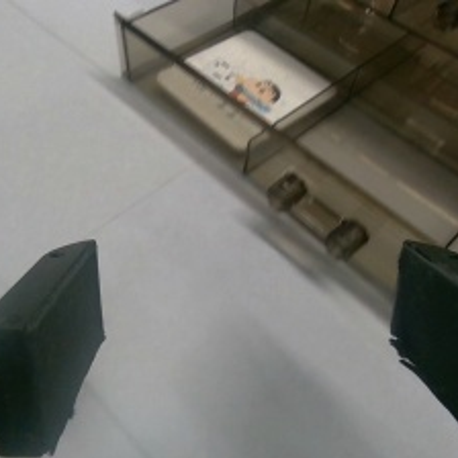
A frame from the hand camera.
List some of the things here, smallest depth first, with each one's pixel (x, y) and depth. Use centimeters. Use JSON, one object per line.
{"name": "transparent brown plastic drawer", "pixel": [160, 43], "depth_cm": 16.7}
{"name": "white card with cartoon", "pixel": [260, 76], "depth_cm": 19.4}

